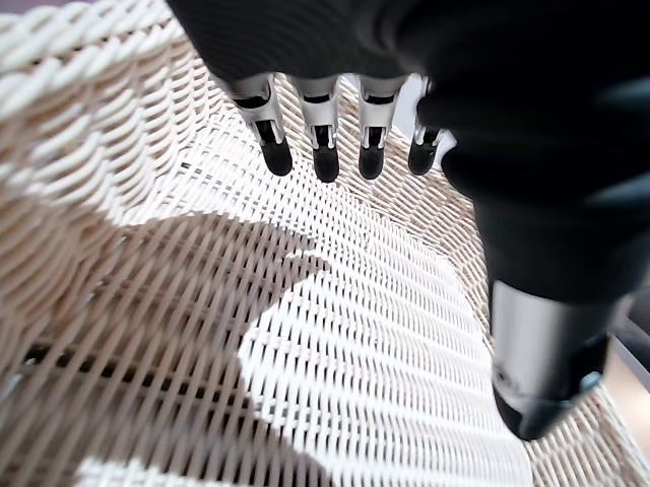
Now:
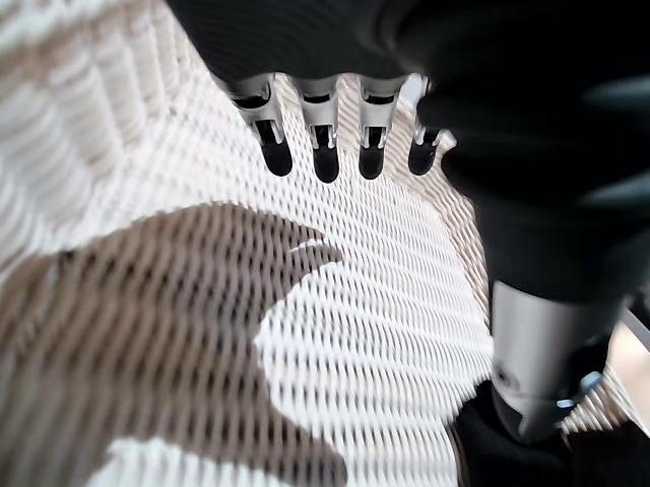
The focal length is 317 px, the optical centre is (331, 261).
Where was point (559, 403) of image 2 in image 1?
on the gripper
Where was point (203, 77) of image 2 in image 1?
[220, 131]
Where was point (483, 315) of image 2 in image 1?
hidden
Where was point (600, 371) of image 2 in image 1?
on the gripper
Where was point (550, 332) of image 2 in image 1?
on the gripper
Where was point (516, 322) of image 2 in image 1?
on the gripper
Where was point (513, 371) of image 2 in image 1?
on the gripper
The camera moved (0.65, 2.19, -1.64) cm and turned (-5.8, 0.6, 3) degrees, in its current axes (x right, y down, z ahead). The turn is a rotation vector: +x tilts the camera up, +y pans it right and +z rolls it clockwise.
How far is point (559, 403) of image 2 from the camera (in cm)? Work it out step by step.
Same point in image 1: it moves with the camera, so can't triangulate
Depth ≈ 7.4 cm
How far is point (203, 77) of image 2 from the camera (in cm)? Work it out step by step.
Same point in image 1: (220, 131)
Lens distortion: small
Corrected for the turn = (220, 131) rotated by (5.8, -0.6, -3) degrees = (203, 98)
Parallax in y = 98 - 77 = 21 px
Pixels from centre = 98 - 261 = -163 px
Depth = (focal length × move down - pixels from centre × move ahead) / parallax = (317 × 2.19 - (-163) × (-1.64)) / 21 = (694.23 - 267.32) / 21 = 426.91 / 21 = 20.3 cm
